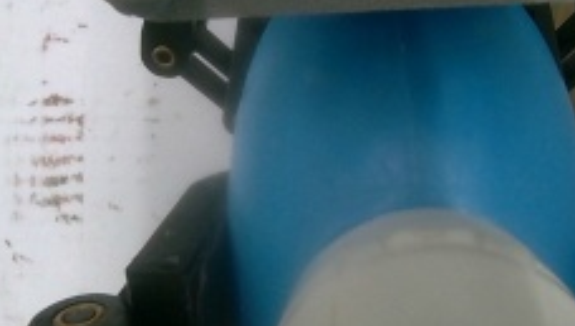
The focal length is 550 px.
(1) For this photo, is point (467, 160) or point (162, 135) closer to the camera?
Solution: point (467, 160)
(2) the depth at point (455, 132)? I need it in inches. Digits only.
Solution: 2.8
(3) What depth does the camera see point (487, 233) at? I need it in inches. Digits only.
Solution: 2.5
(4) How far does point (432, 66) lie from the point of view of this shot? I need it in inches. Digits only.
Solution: 2.9
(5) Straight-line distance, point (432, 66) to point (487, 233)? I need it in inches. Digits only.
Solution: 1.0
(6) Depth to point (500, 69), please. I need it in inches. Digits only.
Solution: 3.0
